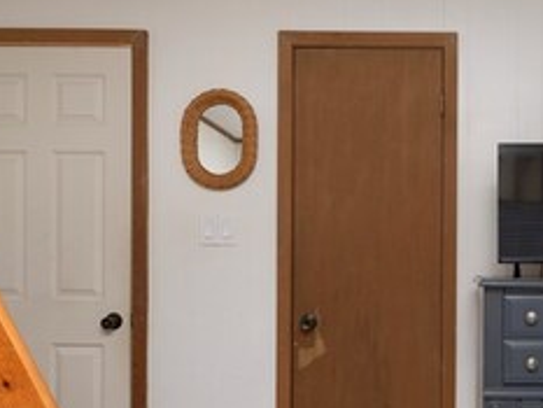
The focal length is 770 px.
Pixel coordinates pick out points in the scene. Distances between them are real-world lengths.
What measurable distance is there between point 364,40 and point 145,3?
0.94 m

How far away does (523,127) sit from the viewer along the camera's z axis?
3.09 metres

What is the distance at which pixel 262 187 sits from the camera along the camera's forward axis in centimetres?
334

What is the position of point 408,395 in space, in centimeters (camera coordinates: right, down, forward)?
(58, 80, 315)

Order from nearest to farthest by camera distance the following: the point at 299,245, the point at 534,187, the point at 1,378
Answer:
the point at 1,378 → the point at 534,187 → the point at 299,245

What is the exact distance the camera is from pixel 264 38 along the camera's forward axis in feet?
11.0

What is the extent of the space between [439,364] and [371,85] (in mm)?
1212

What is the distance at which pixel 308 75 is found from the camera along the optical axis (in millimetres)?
3324

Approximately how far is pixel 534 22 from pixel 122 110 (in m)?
1.77

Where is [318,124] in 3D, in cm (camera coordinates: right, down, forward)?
(21, -33, 330)

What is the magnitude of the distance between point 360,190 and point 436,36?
72cm

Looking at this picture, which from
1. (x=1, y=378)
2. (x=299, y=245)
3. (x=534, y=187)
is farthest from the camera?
(x=299, y=245)

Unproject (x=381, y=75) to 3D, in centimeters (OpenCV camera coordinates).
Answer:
(47, -54, 325)

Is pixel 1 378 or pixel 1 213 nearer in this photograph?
pixel 1 378

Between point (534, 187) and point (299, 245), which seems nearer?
point (534, 187)

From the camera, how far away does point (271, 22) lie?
11.0ft

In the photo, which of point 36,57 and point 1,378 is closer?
point 1,378

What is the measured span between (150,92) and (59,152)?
459mm

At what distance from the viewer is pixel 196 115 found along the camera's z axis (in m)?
3.41

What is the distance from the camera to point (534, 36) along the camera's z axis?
310 cm

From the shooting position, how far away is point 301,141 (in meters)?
3.31

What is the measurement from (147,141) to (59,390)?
3.64 ft

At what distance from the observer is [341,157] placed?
3.27 m
